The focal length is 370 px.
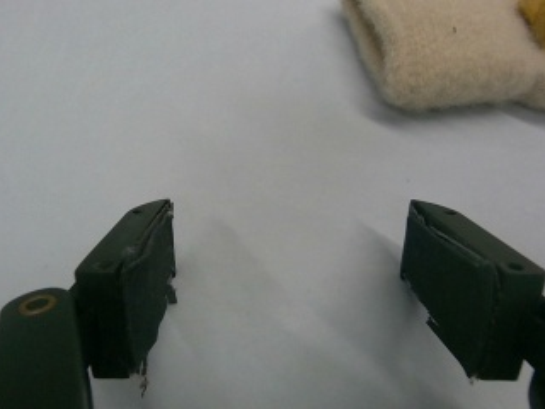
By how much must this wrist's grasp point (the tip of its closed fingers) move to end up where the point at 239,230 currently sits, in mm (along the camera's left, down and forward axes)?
(15, 2, 2)

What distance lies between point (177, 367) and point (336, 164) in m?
0.08

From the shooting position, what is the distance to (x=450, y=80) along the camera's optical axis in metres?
0.12

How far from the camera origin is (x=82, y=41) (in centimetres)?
15.6

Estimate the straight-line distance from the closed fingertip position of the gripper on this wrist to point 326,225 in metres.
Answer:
0.01

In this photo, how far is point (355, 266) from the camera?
11.0cm

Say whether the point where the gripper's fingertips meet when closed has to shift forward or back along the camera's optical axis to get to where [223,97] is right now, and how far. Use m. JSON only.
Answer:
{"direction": "forward", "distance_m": 0.029}

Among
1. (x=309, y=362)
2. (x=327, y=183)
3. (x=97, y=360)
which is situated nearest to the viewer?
(x=97, y=360)

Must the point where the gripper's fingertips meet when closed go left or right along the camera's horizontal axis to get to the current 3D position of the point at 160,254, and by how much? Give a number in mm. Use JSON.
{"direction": "left", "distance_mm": 29}

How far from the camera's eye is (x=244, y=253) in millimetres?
111

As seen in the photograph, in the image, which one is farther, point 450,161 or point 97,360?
point 450,161

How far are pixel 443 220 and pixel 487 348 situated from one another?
0.03 m

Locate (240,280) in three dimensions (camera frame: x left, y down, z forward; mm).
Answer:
(9, 22, 107)

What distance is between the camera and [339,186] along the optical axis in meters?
0.12

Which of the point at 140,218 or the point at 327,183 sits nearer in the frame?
the point at 140,218

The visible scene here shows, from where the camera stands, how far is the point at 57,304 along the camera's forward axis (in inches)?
2.36

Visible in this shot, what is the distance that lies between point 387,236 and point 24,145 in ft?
0.42

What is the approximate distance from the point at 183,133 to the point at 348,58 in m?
0.08

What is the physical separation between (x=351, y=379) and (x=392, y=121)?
90 mm

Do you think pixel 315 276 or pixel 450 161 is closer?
pixel 315 276

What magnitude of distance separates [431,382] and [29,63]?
18.3cm

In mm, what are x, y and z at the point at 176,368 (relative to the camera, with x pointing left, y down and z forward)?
(25, 42, 94)

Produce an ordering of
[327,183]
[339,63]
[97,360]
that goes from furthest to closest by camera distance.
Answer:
[339,63] > [327,183] > [97,360]

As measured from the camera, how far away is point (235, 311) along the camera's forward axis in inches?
4.02

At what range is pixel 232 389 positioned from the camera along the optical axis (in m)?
0.09

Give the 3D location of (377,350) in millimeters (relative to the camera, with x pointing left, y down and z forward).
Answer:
(-28, 38, 98)

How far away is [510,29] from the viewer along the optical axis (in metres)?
0.14
